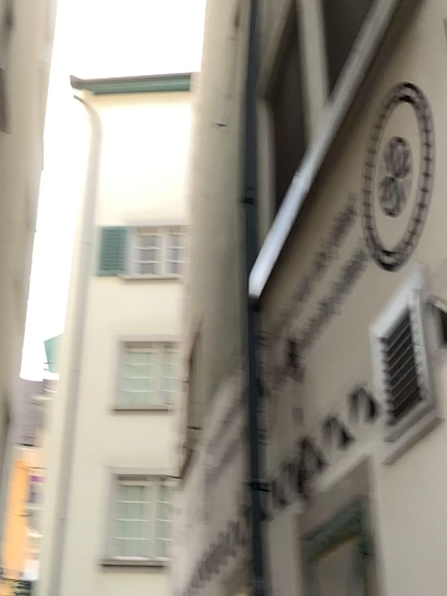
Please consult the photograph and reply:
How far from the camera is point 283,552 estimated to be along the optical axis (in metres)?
4.78

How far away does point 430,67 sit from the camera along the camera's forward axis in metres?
3.11

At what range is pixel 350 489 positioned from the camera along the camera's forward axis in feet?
12.3

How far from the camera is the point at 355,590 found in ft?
11.9

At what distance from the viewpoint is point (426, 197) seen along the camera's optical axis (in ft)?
10.2

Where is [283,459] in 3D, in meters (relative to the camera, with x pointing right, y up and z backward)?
(0.32, -0.88, -4.98)

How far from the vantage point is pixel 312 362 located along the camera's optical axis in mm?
4441

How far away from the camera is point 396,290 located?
3.25 metres

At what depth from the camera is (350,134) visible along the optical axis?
12.7 ft

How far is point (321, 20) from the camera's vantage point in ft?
15.3
